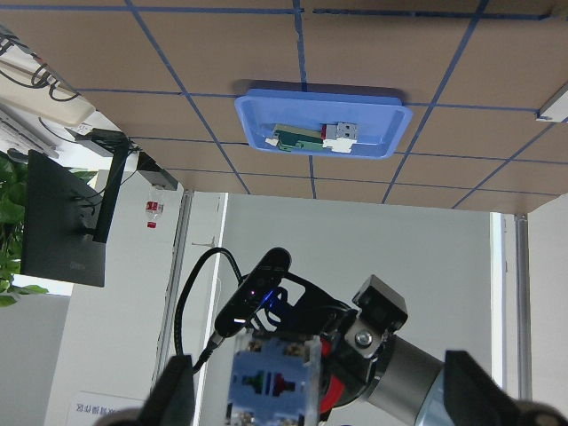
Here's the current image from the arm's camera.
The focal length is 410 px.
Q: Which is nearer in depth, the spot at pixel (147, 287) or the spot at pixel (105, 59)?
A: The spot at pixel (105, 59)
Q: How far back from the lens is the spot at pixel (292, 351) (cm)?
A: ~23.0cm
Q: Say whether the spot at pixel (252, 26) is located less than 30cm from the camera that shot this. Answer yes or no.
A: No
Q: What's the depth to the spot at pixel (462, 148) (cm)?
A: ~94.8cm
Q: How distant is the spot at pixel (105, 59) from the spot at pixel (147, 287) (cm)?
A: ~209.0cm
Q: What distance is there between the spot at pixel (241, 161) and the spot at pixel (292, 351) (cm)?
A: ~97.4cm
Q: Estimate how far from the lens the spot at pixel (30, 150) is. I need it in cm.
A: ~102.8cm
